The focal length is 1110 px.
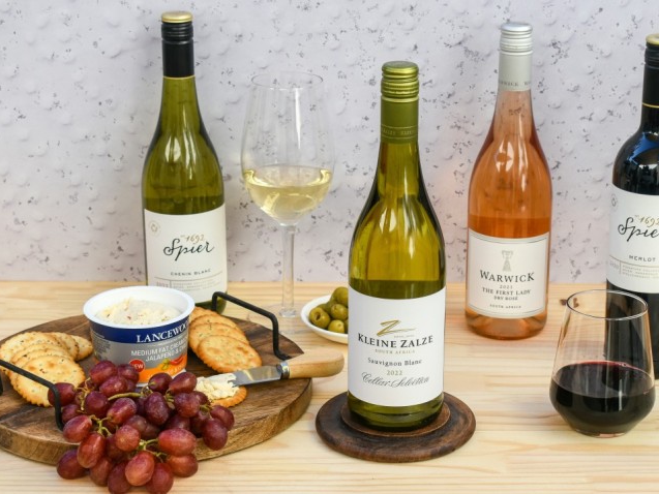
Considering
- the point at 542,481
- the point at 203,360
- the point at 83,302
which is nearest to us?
the point at 542,481

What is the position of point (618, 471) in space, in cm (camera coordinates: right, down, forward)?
(26, 21, 103)

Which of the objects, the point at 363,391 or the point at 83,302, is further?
the point at 83,302

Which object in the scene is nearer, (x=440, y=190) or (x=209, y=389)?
(x=209, y=389)

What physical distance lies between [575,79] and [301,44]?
344 mm

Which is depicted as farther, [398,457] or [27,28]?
[27,28]

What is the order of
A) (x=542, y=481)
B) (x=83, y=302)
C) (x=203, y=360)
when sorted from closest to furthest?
1. (x=542, y=481)
2. (x=203, y=360)
3. (x=83, y=302)

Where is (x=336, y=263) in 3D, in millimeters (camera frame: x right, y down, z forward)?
(10, 22, 1497)

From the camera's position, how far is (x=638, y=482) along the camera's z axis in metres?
1.01

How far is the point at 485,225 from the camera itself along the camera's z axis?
1.34 metres

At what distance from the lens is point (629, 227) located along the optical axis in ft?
3.84

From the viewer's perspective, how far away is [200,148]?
1.39 meters

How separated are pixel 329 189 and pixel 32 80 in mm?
405

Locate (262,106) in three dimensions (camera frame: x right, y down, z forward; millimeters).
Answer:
(-76, -159, 1258)

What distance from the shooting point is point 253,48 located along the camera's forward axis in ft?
4.57

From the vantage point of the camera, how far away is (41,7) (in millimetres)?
1379

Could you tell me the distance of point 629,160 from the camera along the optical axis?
1167 millimetres

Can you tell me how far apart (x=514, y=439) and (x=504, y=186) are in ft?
1.19

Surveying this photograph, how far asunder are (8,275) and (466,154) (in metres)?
0.64

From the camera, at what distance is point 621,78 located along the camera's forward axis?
139 centimetres

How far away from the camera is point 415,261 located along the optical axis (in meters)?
1.09

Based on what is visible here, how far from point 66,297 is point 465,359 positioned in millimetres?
540

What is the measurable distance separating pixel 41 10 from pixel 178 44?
213 millimetres
